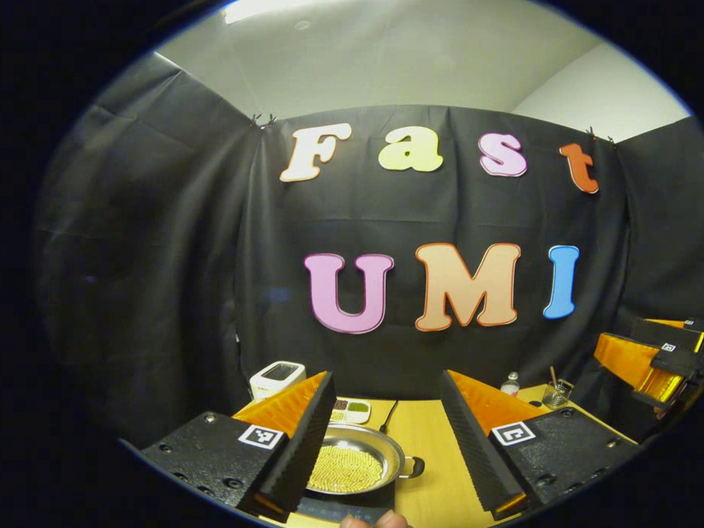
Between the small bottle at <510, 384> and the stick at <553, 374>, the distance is 0.214 m.
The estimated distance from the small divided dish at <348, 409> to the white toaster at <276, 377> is 0.256 m.
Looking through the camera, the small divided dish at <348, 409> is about 0.639 m away.
